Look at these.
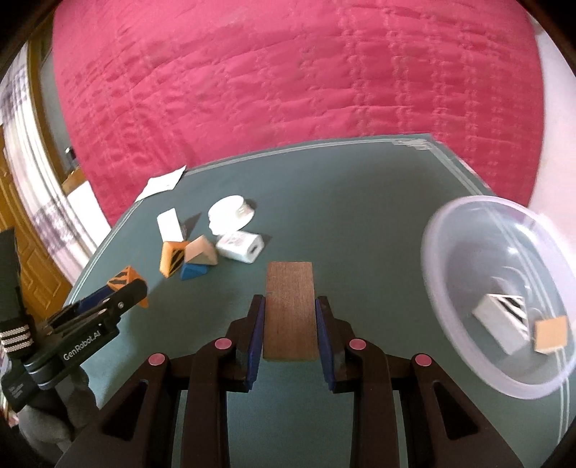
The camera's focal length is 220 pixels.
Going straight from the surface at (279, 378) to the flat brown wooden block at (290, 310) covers 0.073 m.
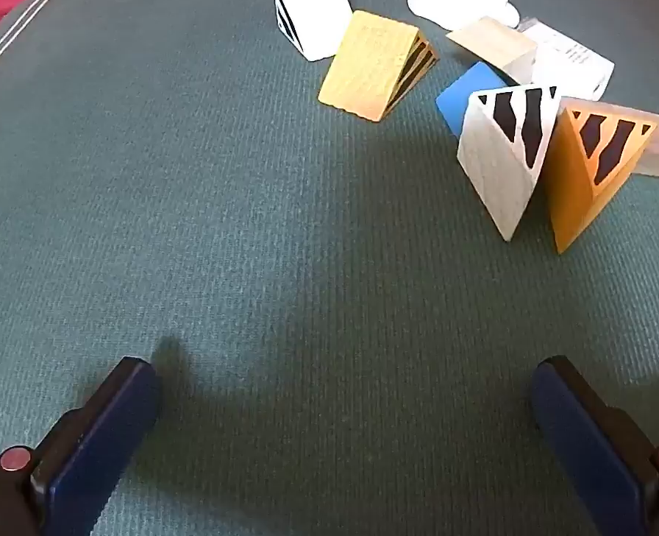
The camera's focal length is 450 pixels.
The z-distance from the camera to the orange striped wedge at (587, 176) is 0.116 m.
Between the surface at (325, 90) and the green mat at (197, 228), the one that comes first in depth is the green mat at (197, 228).
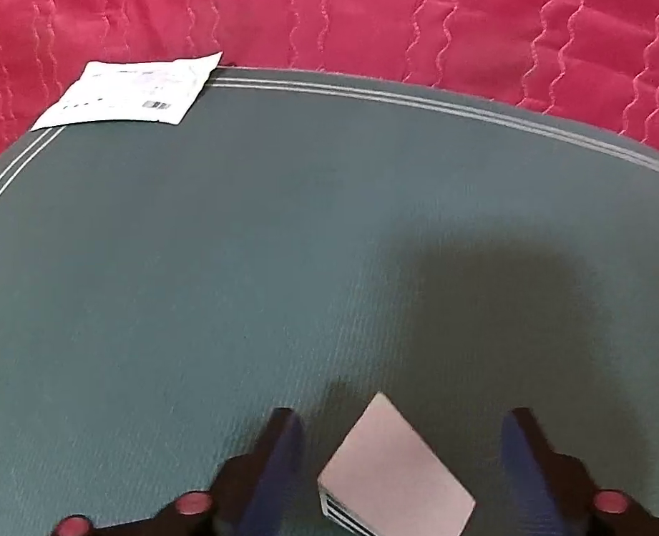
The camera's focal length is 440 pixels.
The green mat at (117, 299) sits 0.180 m from the camera.
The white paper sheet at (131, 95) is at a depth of 0.309 m.
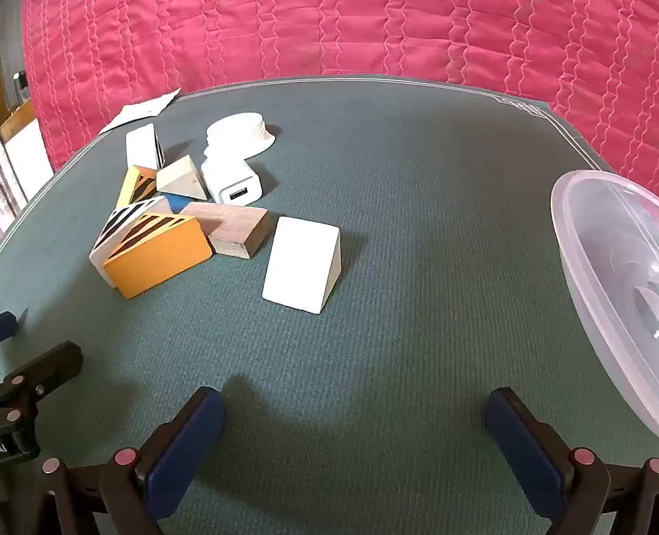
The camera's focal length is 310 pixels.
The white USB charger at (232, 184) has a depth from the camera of 0.186 m.
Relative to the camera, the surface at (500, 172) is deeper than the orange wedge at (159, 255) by 0.070 m.
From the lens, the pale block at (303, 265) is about 0.137 m away.
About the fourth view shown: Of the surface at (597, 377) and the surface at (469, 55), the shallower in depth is the surface at (597, 377).
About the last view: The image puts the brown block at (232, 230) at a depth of 0.161 m.
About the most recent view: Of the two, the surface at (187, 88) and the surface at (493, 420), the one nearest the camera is the surface at (493, 420).
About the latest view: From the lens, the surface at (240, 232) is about 0.159 m away.
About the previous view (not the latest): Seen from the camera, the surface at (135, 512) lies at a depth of 0.118 m.
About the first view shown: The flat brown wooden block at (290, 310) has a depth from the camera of 0.115 m.
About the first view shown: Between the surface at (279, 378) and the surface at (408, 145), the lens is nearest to the surface at (279, 378).
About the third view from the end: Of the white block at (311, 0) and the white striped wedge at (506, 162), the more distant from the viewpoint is the white block.
